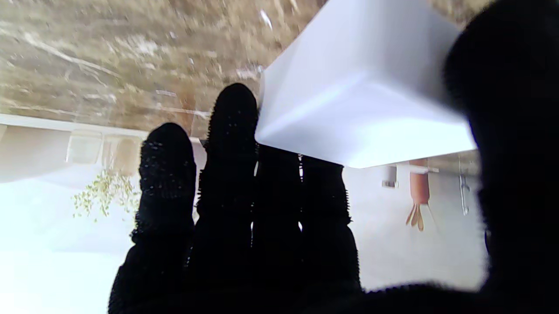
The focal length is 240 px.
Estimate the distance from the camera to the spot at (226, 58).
22.4 centimeters.

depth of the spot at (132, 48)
22.0 centimeters.

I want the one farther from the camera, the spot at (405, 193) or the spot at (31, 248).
The spot at (405, 193).

